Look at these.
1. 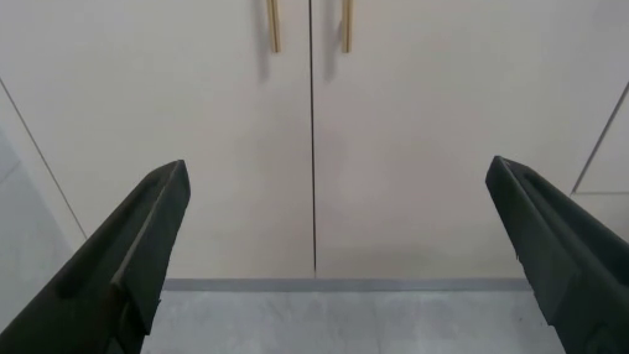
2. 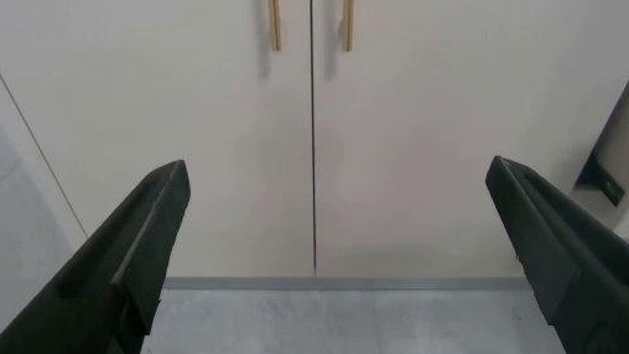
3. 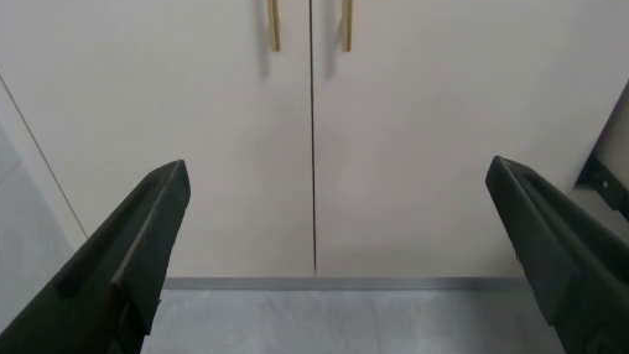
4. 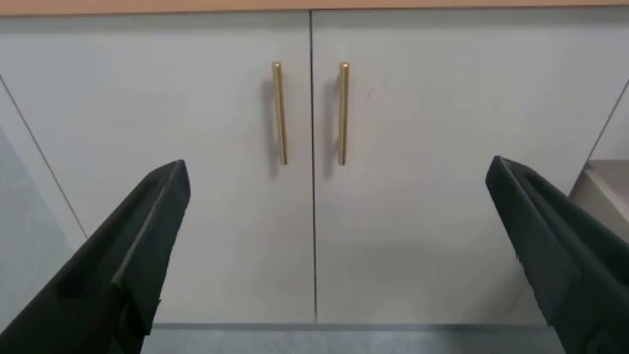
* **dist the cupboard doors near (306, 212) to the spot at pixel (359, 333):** 45 centimetres
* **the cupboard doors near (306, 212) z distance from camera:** 66 centimetres
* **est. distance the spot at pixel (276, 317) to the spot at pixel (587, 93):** 68 centimetres
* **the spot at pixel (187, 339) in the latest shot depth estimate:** 95 centimetres
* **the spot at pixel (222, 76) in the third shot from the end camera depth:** 52 centimetres
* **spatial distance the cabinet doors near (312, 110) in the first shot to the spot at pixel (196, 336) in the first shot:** 52 centimetres
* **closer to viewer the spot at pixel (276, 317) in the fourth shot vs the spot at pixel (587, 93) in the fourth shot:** the spot at pixel (587, 93) in the fourth shot
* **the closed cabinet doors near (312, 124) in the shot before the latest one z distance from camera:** 56 centimetres
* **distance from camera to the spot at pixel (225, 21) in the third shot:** 48 centimetres
